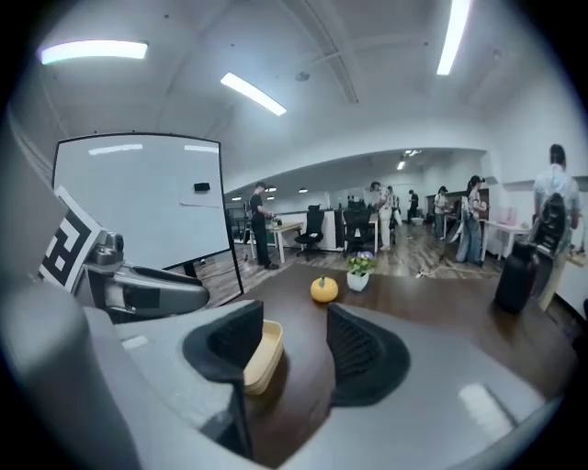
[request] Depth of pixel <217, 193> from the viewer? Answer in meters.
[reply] 0.92 m
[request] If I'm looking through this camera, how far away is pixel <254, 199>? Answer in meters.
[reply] 2.49 m
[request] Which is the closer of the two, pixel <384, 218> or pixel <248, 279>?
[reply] pixel <248, 279>
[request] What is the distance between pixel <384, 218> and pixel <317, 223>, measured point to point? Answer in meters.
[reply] 1.48 m
